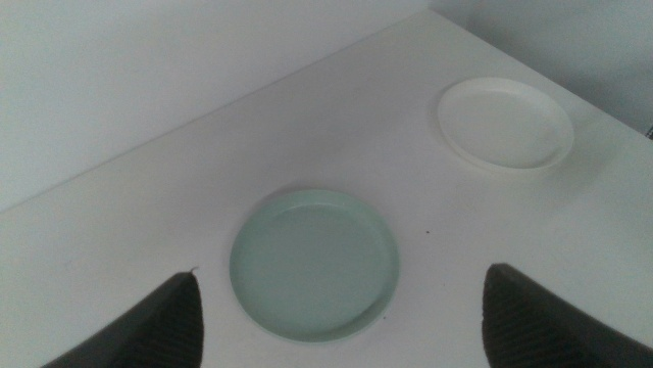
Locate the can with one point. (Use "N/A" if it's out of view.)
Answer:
N/A
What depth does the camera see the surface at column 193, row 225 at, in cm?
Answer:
57.6 cm.
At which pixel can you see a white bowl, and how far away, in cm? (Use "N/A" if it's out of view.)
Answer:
column 503, row 124, 68.2 cm
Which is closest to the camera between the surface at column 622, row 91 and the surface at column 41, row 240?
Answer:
The surface at column 41, row 240.
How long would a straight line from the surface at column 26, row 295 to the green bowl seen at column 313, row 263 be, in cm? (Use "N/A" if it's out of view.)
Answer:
31.9 cm.
